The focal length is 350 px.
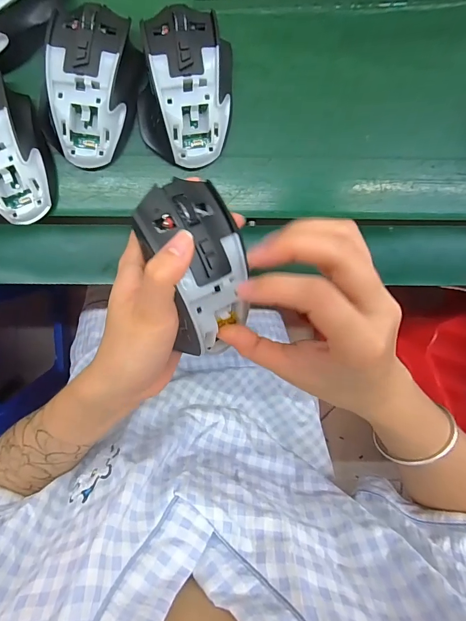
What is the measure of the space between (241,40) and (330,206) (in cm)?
15.3

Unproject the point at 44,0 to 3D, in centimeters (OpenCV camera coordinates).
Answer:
(-14.7, -24.0, 24.2)

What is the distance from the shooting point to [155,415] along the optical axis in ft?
1.163

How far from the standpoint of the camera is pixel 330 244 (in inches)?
7.11

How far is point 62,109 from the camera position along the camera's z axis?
0.239 meters

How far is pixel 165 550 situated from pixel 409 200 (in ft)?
1.098

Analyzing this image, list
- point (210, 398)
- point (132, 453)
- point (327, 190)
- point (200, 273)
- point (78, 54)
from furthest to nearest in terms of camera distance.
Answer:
point (210, 398) → point (327, 190) → point (132, 453) → point (78, 54) → point (200, 273)

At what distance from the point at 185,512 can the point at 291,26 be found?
1.261ft

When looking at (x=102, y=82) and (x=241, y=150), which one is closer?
(x=102, y=82)

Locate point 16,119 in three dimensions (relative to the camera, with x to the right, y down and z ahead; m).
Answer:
(-0.163, -0.143, 0.233)

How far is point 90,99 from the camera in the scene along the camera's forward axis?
9.54 inches

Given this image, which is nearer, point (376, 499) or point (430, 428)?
point (430, 428)

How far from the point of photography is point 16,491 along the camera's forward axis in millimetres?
293

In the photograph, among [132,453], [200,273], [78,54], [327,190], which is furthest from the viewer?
[327,190]

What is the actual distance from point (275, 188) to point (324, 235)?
0.144 metres

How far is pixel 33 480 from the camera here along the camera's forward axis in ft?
0.938

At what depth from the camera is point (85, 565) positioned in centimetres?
19.7

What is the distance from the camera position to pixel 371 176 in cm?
32.7

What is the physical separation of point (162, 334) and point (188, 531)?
0.470ft

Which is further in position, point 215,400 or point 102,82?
point 215,400

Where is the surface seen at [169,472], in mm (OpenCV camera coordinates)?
(-57, 135, 296)

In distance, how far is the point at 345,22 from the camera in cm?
30.5
